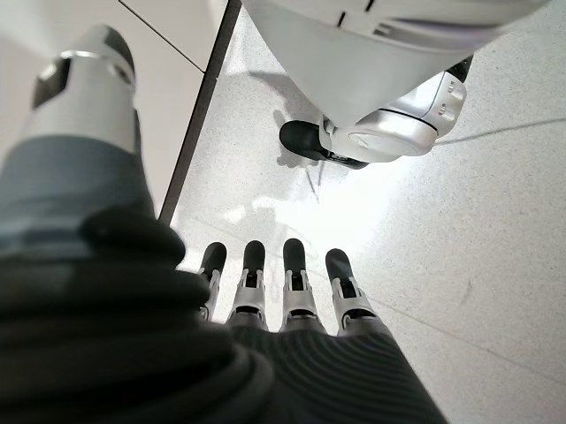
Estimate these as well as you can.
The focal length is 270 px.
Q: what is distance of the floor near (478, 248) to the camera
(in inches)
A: 21.8 inches
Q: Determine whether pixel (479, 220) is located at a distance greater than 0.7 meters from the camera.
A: no
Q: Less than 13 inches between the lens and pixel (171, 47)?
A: no
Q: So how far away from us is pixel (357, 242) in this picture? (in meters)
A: 0.585 meters
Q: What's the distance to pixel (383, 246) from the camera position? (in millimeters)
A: 577 millimeters
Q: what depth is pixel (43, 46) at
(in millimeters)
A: 268 millimeters
